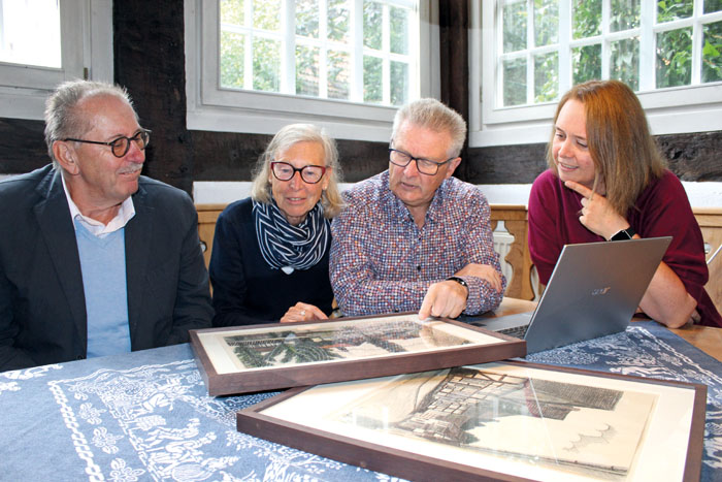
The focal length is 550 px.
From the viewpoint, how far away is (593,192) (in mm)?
1750

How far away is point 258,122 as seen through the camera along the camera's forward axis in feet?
10.1

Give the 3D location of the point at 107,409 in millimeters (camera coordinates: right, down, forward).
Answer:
(-377, 251, 817)

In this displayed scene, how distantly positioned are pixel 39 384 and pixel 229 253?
0.97m

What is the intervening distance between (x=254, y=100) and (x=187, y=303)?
160 cm

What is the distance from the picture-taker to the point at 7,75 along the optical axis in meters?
2.33

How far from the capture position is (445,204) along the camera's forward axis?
1875 mm

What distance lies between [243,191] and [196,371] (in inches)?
84.1

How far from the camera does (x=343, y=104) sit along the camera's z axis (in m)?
3.44

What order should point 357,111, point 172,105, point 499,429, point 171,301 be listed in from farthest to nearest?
point 357,111 → point 172,105 → point 171,301 → point 499,429

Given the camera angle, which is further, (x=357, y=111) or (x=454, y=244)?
(x=357, y=111)

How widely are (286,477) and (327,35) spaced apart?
3.24 m

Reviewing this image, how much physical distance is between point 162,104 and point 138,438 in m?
2.21

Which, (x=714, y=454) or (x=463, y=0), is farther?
(x=463, y=0)

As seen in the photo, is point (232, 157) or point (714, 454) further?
point (232, 157)

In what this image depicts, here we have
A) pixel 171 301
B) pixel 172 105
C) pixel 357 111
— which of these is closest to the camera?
pixel 171 301

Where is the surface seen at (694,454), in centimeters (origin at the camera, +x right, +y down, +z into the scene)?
(36, 23, 59)

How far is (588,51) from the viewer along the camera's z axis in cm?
339

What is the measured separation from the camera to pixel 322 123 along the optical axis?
3.37 metres

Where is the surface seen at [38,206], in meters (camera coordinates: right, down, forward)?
(-0.90, -0.09, 1.53)

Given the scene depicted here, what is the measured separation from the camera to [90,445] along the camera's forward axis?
0.69 m

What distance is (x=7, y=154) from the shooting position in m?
2.33

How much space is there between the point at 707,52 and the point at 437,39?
68.7 inches
